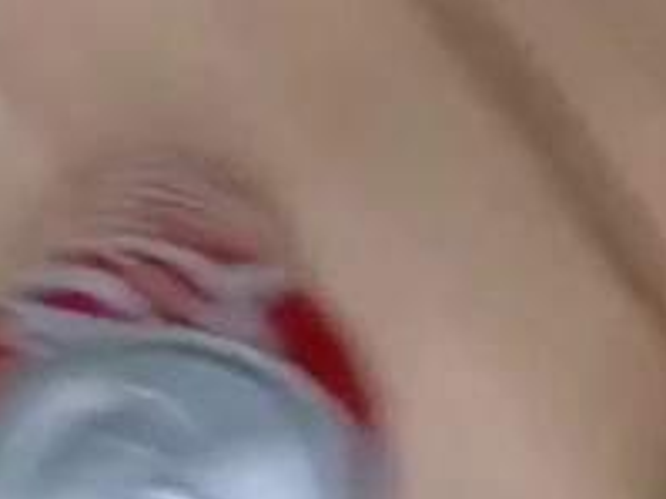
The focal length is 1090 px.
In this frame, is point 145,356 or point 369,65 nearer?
point 145,356

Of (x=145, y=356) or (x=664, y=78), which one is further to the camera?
(x=664, y=78)

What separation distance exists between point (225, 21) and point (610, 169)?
9.2 cm

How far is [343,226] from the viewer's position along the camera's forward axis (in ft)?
0.808

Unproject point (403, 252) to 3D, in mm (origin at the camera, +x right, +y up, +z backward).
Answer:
(16, -1, -249)

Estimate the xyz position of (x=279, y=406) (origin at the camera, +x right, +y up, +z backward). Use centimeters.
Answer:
(-0.6, -1.8, -12.6)

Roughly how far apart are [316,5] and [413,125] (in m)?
0.033

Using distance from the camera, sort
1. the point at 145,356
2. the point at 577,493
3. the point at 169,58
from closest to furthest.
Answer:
the point at 145,356, the point at 169,58, the point at 577,493

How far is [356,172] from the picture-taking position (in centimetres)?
24.5

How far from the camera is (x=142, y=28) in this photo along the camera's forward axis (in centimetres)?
23.2

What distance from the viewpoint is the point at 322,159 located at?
0.797ft

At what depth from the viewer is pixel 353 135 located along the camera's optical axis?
0.796ft

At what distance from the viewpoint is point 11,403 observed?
122 millimetres

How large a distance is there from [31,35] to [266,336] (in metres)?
0.127

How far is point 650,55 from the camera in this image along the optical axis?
0.812 feet

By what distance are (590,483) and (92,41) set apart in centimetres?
15.7

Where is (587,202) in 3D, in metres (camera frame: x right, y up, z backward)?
(0.058, 0.010, -0.253)

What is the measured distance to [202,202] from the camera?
22.9cm

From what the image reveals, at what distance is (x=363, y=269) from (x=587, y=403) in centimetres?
6.5

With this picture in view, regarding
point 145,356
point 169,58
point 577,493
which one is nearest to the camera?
point 145,356

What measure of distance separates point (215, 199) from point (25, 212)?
0.136 ft

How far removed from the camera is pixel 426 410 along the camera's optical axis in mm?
258
